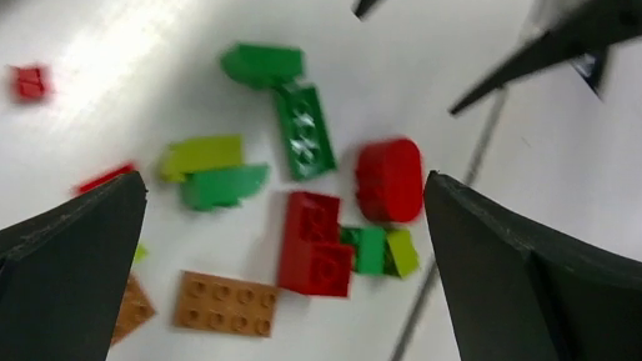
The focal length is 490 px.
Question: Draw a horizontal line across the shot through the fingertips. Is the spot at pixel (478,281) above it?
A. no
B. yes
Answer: A.

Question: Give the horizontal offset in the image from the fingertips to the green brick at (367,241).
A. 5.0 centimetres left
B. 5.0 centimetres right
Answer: B.

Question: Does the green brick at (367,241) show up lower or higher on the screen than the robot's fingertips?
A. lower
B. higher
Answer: A.

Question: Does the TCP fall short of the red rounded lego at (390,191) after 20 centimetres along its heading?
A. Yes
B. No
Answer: B.

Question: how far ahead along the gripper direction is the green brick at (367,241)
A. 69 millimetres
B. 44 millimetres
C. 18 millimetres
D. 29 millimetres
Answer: A.

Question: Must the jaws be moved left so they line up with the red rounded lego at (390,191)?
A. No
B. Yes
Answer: A.

